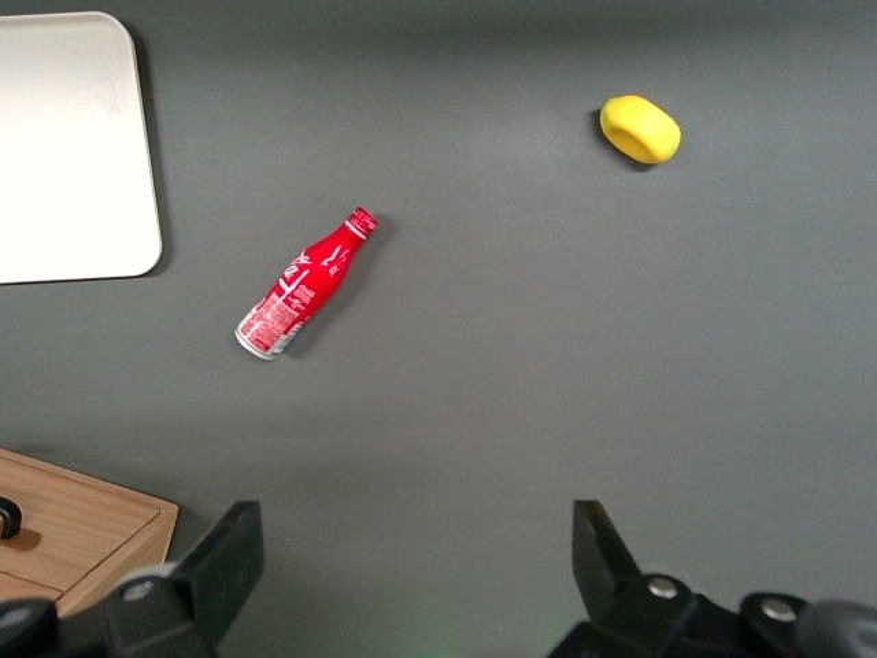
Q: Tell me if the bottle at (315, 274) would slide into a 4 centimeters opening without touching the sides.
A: nope
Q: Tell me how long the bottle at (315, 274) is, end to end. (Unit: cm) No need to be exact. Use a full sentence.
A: The estimated length of the bottle at (315, 274) is 19 centimeters.
